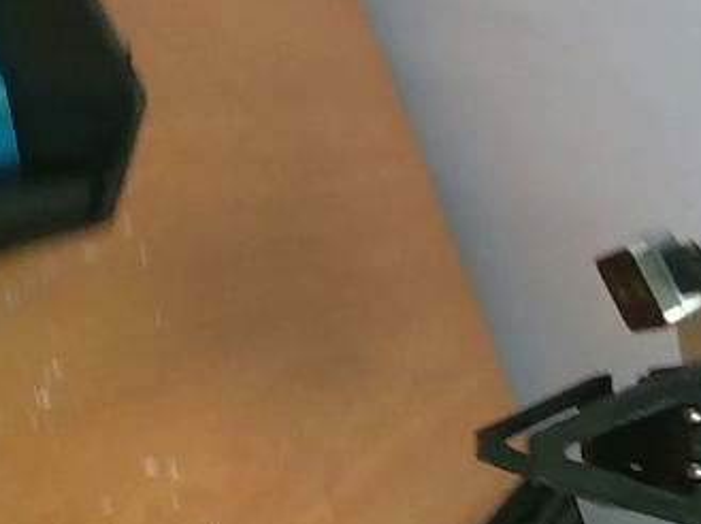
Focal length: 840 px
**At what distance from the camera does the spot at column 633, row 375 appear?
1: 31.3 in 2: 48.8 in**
1

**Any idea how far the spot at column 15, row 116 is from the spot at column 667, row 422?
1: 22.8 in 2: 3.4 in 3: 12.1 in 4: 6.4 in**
3

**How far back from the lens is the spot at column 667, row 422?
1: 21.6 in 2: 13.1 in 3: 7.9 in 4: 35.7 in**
2

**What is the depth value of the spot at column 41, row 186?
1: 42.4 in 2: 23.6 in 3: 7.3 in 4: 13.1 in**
4

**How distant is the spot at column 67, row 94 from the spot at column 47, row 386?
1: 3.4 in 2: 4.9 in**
2

